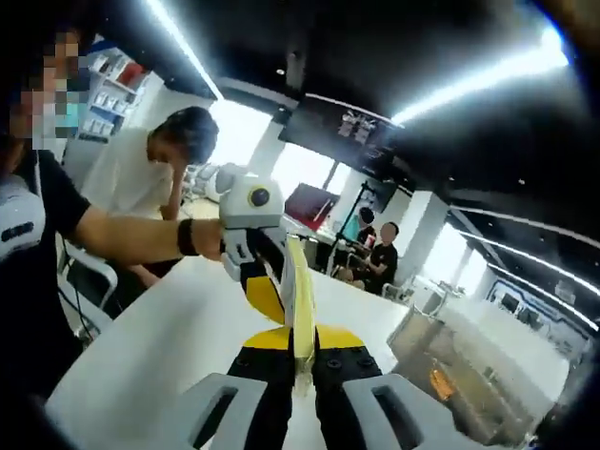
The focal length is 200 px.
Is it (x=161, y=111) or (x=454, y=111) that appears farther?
(x=161, y=111)

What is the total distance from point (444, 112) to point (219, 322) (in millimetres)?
2635

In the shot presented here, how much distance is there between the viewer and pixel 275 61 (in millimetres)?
1980

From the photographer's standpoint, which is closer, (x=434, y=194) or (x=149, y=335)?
(x=149, y=335)

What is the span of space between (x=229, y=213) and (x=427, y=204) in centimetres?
446.4

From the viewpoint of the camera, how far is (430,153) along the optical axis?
8.043ft

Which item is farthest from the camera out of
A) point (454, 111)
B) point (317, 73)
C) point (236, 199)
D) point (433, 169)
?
point (433, 169)

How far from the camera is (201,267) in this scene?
1.772ft

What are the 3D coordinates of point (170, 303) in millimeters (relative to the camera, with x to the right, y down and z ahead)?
(-254, 150, 310)

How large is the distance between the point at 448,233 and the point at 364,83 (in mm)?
3894

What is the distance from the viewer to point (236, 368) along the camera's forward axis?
0.061m

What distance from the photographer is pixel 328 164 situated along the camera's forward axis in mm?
4384

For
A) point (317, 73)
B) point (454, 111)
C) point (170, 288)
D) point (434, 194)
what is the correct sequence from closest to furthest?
1. point (170, 288)
2. point (454, 111)
3. point (317, 73)
4. point (434, 194)

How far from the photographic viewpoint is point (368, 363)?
0.062 metres

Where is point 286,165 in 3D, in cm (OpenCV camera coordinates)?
(-31.1, -133.5, 437.1)

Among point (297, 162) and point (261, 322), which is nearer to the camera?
point (261, 322)

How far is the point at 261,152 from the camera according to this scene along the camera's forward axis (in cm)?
417.3

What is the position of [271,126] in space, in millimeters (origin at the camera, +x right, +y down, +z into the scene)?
(-620, -2167, 4015)

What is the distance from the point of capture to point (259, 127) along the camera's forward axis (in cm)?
387.1

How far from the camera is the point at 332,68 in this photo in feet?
5.930

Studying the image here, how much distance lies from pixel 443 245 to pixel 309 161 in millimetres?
3743

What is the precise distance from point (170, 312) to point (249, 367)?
1.084 ft
